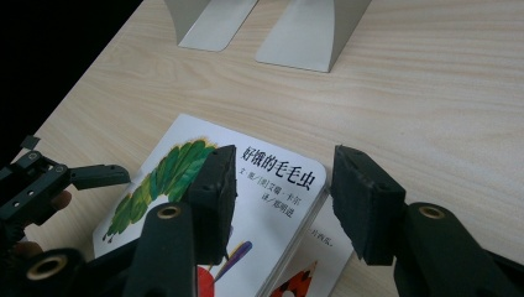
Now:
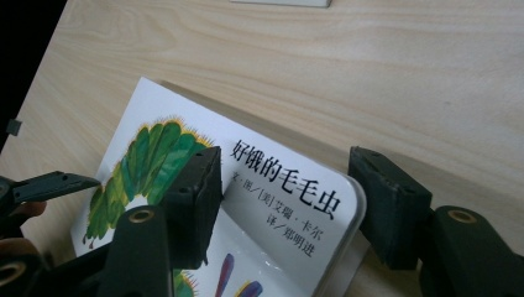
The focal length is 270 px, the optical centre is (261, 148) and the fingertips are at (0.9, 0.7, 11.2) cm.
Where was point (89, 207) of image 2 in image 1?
[115, 211]
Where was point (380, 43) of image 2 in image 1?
[362, 97]
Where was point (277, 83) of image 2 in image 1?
[291, 117]
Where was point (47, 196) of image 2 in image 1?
[96, 180]
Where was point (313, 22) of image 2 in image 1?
[317, 81]
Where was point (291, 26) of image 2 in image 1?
[302, 82]
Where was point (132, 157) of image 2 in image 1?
[161, 169]
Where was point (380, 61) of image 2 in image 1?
[362, 107]
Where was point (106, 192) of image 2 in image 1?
[133, 197]
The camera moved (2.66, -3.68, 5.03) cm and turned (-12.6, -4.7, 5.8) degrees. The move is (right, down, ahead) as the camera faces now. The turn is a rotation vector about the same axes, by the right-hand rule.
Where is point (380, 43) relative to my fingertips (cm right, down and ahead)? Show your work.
Match in image 1: (362, 97)
Lens distortion: small
Corrected for the turn = (362, 97) rotated by (12.6, 4.7, -5.8) degrees = (387, 16)
Parallax in y = 16 - 43 = -27 px
Pixels from centre = 16 - 148 = -132 px
Depth = (focal length × move down - pixels from centre × move ahead) / parallax = (270 × (-3.68) - (-132) × 5.03) / (-27) = (-993.6 - (-663.96)) / (-27) = -329.64 / (-27) = 12.2 cm
Right of the camera = (x - centre x) × depth / focal length = (380 - 261) × 12.2 / 270 = 5.4 cm
Down from the camera = (y - centre y) × depth / focal length = (43 - 148) × 12.2 / 270 = -4.7 cm
Offset = (right, down, depth) - fingertips = (5.4, -4.7, 12.2) - (0.9, 0.7, 11.2) = (4.5, -5.4, 1.0) cm
Between the fingers? no
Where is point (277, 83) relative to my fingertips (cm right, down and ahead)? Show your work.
Match in image 1: (291, 117)
Lens distortion: small
Corrected for the turn = (291, 117) rotated by (12.6, 4.7, -5.8) degrees = (309, 49)
Parallax in y = 49 - 83 = -34 px
Pixels from centre = 49 - 148 = -99 px
Depth = (focal length × move down - pixels from centre × move ahead) / parallax = (270 × (-3.68) - (-99) × 5.03) / (-34) = (-993.6 - (-497.97)) / (-34) = -495.63 / (-34) = 14.6 cm
Right of the camera = (x - centre x) × depth / focal length = (277 - 261) × 14.6 / 270 = 0.9 cm
Down from the camera = (y - centre y) × depth / focal length = (83 - 148) × 14.6 / 270 = -3.5 cm
Offset = (right, down, depth) - fingertips = (0.9, -3.5, 14.6) - (0.9, 0.7, 11.2) = (0.0, -4.2, 3.4) cm
Between the fingers? no
